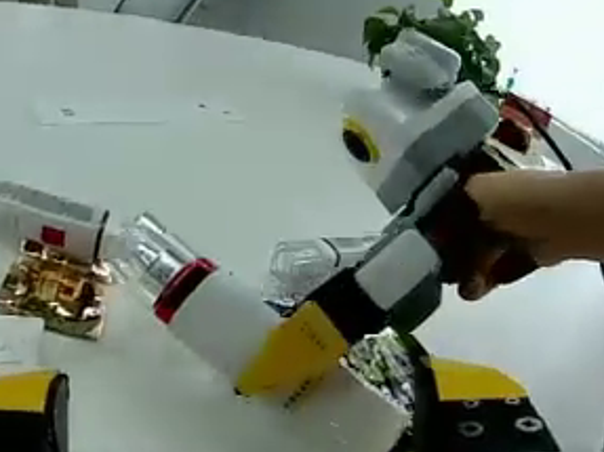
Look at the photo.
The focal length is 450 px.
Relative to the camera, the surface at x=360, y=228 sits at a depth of 46.3 centimeters.
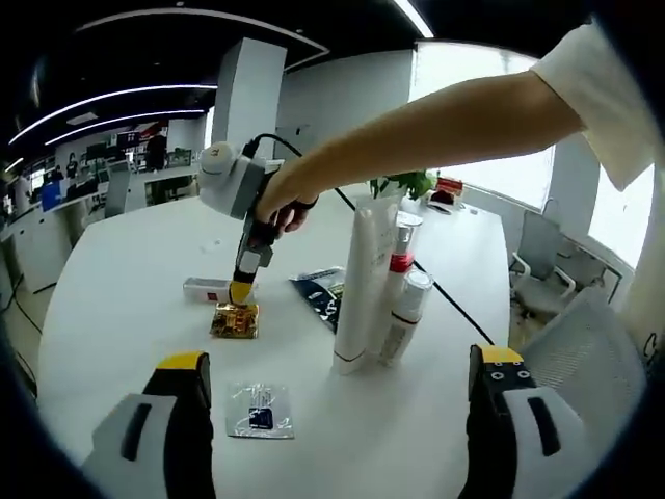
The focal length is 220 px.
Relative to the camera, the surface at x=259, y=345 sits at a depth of 23.6 centimeters.
